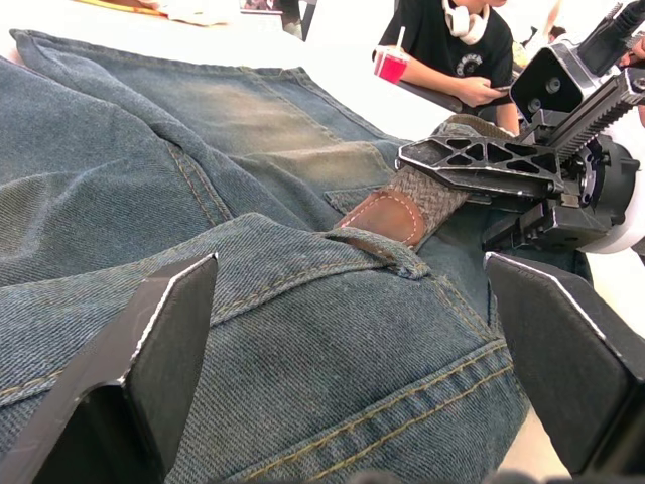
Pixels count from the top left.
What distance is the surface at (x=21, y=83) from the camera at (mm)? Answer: 239 mm
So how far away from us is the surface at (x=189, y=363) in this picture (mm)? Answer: 77 mm
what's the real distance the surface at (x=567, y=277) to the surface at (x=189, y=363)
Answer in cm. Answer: 7.5 cm
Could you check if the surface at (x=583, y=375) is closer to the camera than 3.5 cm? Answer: No
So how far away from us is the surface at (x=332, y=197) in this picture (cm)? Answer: 25.9 cm
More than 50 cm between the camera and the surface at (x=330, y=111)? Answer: No
